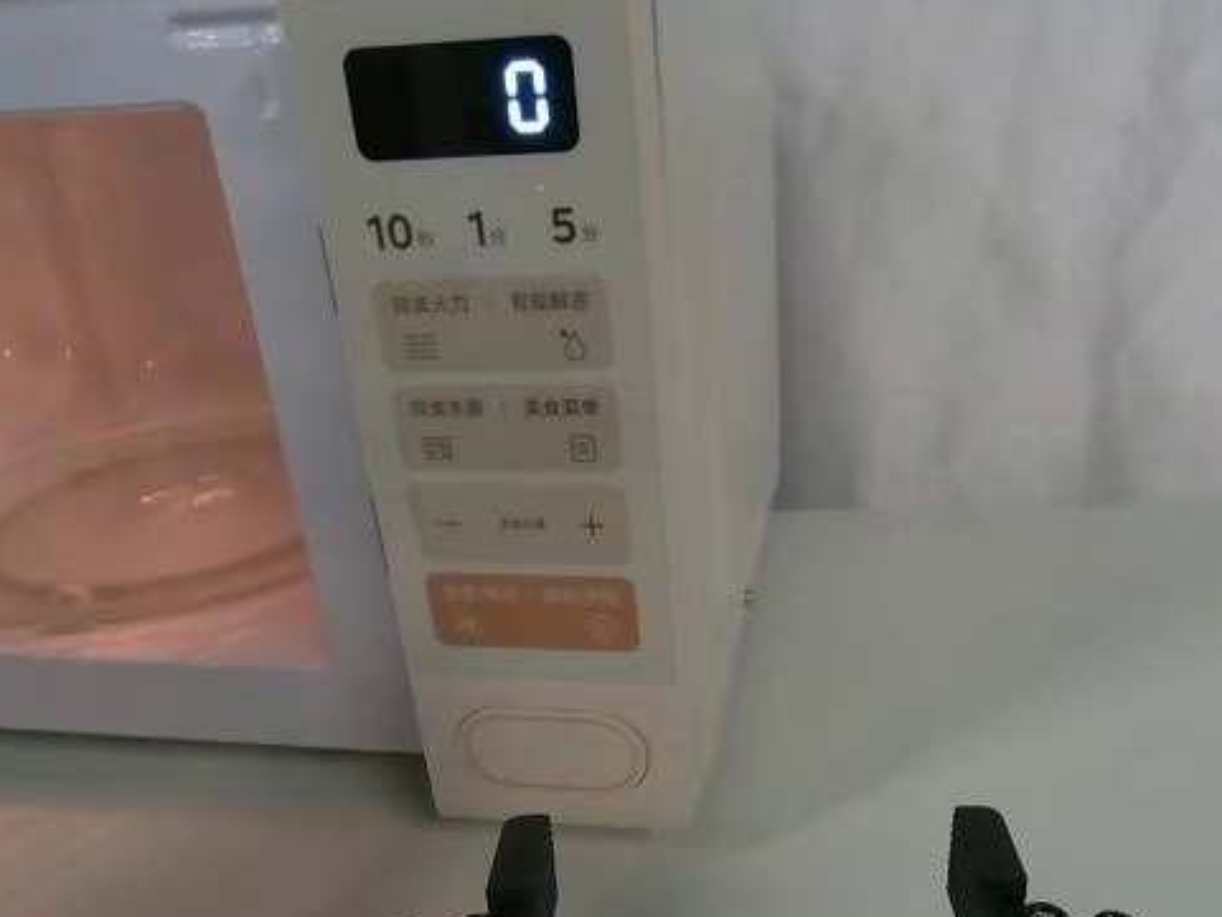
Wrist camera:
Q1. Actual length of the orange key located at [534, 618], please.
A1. Roughly 57 millimeters.

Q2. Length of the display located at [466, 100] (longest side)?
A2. Roughly 52 millimeters.

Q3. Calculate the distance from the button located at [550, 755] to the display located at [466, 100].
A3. Roughly 176 millimeters.

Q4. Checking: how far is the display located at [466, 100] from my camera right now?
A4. Roughly 218 millimeters.

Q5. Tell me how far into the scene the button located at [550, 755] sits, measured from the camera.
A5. Roughly 289 millimeters.

